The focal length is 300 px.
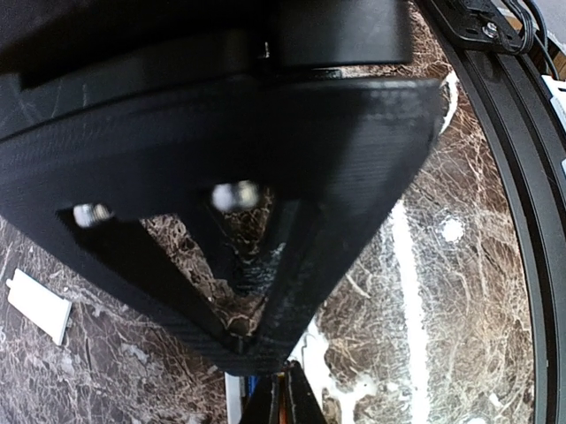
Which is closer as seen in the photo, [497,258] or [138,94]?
[138,94]

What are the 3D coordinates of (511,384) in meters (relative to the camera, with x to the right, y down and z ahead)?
(0.114, 0.083, 0.099)

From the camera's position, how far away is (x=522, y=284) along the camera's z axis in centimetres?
11.4

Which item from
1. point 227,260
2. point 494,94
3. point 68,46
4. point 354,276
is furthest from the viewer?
point 494,94

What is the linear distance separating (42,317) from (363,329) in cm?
17.4

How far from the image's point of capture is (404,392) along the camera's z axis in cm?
10.7

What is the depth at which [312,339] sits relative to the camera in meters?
0.121

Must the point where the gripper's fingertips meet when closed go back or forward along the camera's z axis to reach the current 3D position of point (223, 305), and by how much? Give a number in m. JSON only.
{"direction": "forward", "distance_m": 0.037}

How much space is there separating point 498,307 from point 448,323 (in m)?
0.029

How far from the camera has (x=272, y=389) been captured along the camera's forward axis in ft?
0.239

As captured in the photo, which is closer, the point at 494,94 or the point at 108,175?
the point at 108,175

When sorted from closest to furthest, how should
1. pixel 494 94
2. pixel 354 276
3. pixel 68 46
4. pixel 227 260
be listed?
pixel 68 46 → pixel 227 260 → pixel 354 276 → pixel 494 94

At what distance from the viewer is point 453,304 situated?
117 mm

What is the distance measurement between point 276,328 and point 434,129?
0.049 meters

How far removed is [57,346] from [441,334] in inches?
7.81

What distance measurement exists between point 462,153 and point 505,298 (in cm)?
7.9

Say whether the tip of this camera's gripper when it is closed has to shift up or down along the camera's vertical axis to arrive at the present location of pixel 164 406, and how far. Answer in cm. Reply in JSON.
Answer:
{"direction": "down", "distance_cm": 3.7}

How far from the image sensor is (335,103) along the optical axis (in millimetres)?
27

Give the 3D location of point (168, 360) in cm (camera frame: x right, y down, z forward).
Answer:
(-4.9, 6.8, 12.3)

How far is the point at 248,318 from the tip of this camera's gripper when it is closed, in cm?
3.8

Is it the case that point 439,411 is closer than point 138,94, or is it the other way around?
point 138,94

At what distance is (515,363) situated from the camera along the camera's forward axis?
0.102m

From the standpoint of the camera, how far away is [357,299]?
0.407ft

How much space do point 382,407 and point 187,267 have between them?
109 millimetres

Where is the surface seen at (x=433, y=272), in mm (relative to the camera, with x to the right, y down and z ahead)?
(72, 27, 123)

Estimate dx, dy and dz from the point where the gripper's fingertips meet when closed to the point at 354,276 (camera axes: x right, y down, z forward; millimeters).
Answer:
(32, -27, 35)

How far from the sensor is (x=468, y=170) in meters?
0.137
